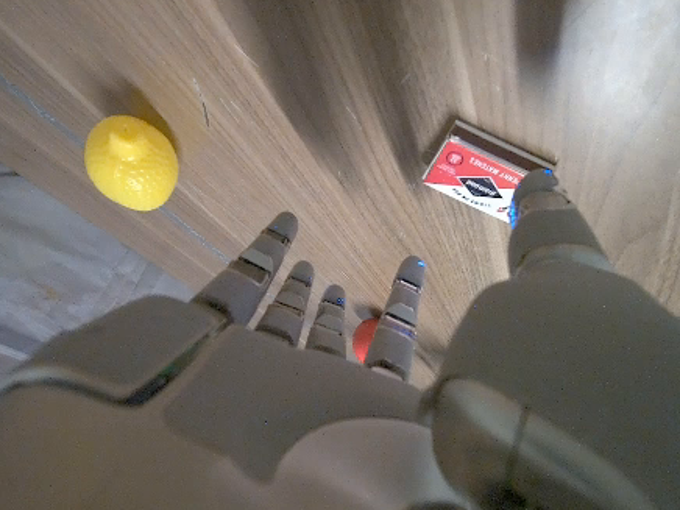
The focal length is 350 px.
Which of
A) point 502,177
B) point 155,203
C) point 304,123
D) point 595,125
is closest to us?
point 595,125

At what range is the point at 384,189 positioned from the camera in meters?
0.23

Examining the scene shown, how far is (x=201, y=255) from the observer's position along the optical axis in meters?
0.50

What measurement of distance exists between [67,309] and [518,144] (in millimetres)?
647

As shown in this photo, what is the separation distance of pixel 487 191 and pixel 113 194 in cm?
25.6

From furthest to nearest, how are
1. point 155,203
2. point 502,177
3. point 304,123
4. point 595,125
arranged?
point 155,203 → point 304,123 → point 502,177 → point 595,125

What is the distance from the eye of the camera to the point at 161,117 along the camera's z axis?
0.26m

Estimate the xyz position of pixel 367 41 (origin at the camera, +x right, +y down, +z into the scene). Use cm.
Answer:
(1.2, -8.6, 15.5)

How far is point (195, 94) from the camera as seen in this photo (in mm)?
226

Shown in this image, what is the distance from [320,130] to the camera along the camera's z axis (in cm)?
20.9

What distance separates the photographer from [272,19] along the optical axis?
0.16 m

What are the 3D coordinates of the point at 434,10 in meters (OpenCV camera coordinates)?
(0.036, -0.086, 0.135)

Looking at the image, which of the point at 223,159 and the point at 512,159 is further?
the point at 223,159

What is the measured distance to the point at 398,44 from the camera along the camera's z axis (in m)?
0.15

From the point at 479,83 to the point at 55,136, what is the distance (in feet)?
1.31

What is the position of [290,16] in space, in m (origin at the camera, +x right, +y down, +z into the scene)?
(-0.022, -0.097, 0.160)

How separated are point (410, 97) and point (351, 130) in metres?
0.04

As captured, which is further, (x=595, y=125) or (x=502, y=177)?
(x=502, y=177)

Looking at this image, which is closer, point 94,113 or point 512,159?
point 512,159

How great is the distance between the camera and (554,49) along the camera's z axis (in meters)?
0.13

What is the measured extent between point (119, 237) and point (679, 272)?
0.69 metres

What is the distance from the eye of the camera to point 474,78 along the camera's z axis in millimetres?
150

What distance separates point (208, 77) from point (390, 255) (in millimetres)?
178
